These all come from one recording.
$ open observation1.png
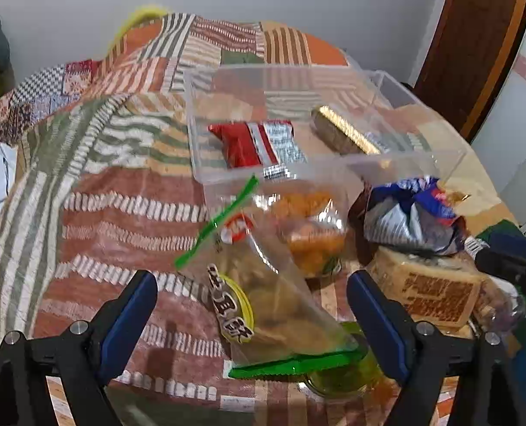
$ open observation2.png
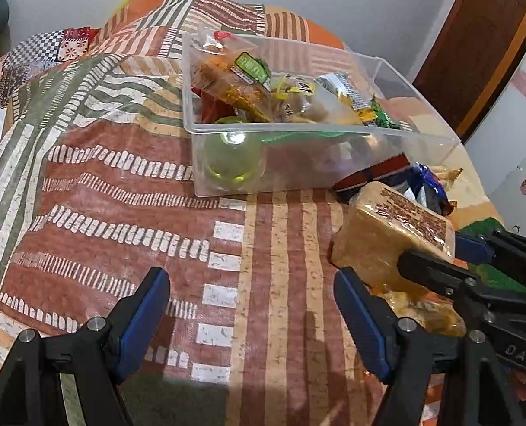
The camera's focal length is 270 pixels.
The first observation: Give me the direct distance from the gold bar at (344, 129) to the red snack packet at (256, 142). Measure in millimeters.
101 millimetres

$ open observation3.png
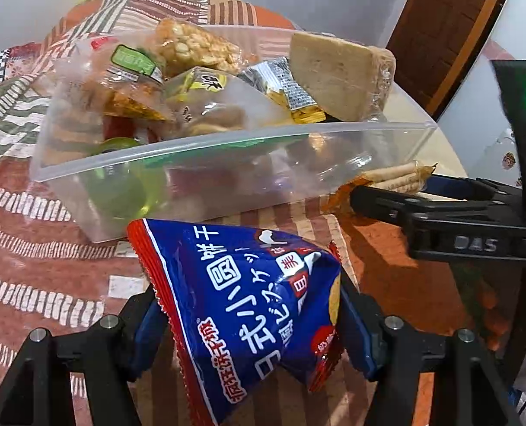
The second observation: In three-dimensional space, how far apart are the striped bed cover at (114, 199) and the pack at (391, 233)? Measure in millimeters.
190 millimetres

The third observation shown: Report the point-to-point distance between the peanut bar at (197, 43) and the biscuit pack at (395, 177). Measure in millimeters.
175 millimetres

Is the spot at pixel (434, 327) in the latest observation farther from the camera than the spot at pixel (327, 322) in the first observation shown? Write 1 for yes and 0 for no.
1

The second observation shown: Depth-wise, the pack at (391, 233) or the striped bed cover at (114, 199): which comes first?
the pack

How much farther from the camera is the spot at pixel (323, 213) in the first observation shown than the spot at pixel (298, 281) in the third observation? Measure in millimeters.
77 millimetres

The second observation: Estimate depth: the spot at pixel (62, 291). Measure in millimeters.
122 millimetres

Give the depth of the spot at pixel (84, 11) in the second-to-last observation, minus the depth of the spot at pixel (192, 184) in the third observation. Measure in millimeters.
723 millimetres

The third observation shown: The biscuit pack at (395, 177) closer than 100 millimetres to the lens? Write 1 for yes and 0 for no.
0

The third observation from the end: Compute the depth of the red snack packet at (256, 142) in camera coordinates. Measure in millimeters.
228 millimetres

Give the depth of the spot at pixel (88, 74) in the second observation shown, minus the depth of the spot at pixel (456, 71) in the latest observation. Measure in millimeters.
-632 millimetres

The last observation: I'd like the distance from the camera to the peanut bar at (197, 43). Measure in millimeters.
160 millimetres

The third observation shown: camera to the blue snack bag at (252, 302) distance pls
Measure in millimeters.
76 millimetres

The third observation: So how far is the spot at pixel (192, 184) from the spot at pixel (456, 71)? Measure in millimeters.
1338 millimetres

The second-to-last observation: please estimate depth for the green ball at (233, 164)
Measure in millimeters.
172 millimetres

